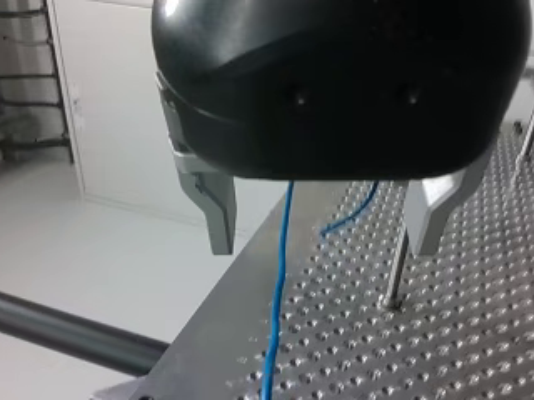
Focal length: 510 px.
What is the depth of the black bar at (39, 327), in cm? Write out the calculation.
True span ≈ 2.8 cm
Endpoints: (35, 344), (46, 307)
Span in the image = sqrt((46 - 35)^2 + (344 - 307)^2) = 39 px
Distance = focal length * true span / span in the image = 510 * 2.8 / 39 = 36.6 cm
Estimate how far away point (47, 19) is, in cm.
175.4
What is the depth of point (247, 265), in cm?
42.1
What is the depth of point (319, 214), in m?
0.504
